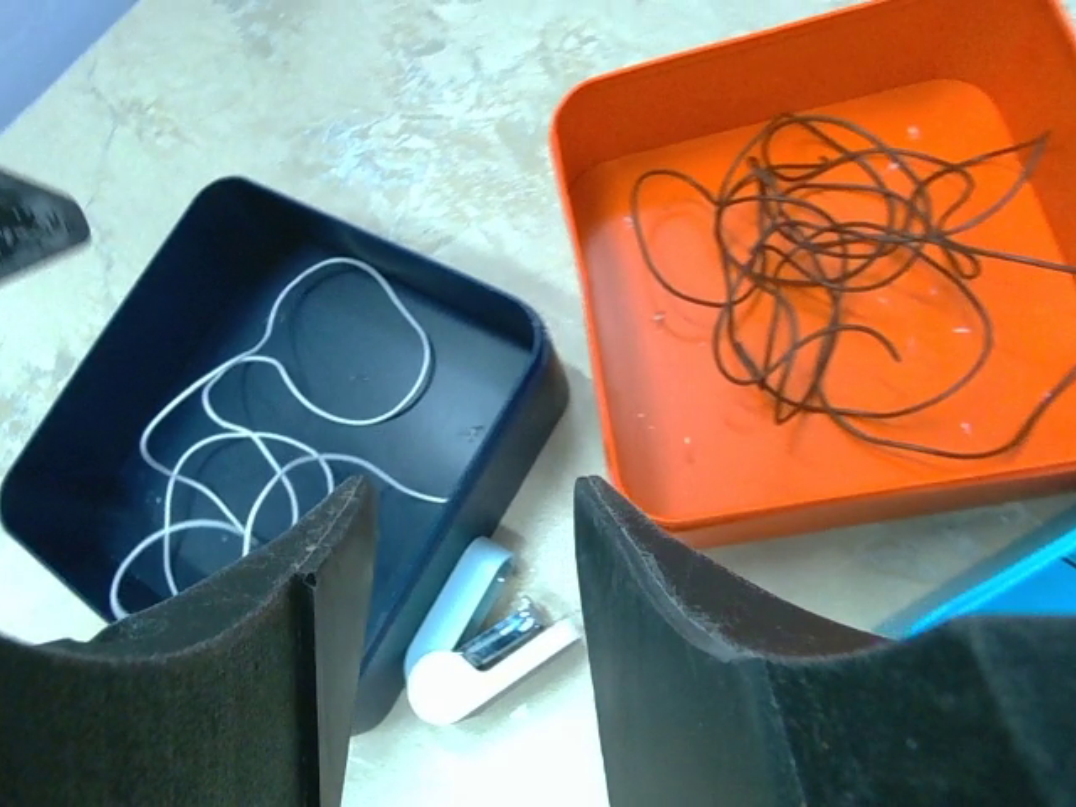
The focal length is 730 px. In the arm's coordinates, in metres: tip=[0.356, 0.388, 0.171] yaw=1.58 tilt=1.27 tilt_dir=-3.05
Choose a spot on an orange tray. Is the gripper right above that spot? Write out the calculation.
Orange tray: pixel (955, 74)
Spot straight below the gripper: (578, 586)
Error right in the picture: about 0.174 m
Error up in the picture: about 0.205 m
Picture right, in the arm's axes = (cos(yaw), sin(yaw)) = (cos(1.58), sin(1.58)) = (-0.009, 1.000)
Picture up, in the arm's axes = (-sin(yaw), cos(yaw)) = (-1.000, -0.009)
Move = error right * picture right + error up * picture up = 0.174 * (-0.009, 1.000) + 0.205 * (-1.000, -0.009) = (-0.207, 0.172) m
New position = tip + move = (0.356, 0.388) + (-0.207, 0.172) = (0.149, 0.560) m
Distance to move = sqrt((-0.207)^2 + 0.172^2) = 0.269 m
Lined up (within 0.02 m)? 0.269 >= 0.02, so no
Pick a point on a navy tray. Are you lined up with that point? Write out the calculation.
Navy tray: pixel (103, 496)
Spot straight below the gripper: (578, 586)
Error right in the picture: about -0.229 m
Error up in the picture: about 0.049 m
Picture right, in the arm's axes = (cos(yaw), sin(yaw)) = (cos(1.58), sin(1.58)) = (-0.009, 1.000)
Picture up, in the arm's axes = (-sin(yaw), cos(yaw)) = (-1.000, -0.009)
Move = error right * picture right + error up * picture up = -0.229 * (-0.009, 1.000) + 0.049 * (-1.000, -0.009) = (-0.047, -0.229) m
New position = tip + move = (0.356, 0.388) + (-0.047, -0.229) = (0.309, 0.159) m
Distance to move = sqrt((-0.047)^2 + (-0.229)^2) = 0.234 m
Lined up (within 0.02 m)? 0.234 >= 0.02, so no
